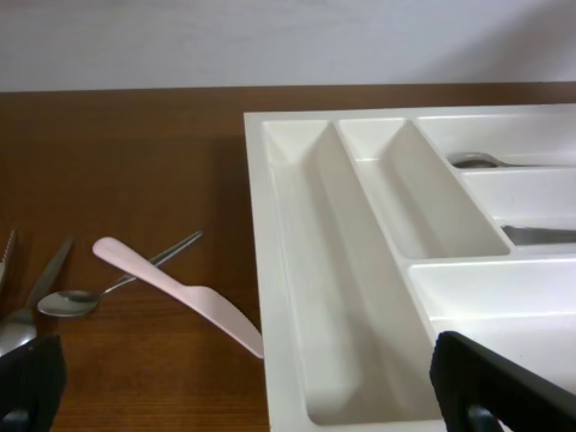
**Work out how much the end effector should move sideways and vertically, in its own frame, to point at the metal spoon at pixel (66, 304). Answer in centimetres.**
13 cm left; 11 cm down

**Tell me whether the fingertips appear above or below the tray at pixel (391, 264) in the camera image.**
below

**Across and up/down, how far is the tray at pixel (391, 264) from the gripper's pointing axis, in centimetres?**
9 cm right; 7 cm down

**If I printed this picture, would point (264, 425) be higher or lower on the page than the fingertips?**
lower

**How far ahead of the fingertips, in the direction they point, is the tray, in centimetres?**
15 cm

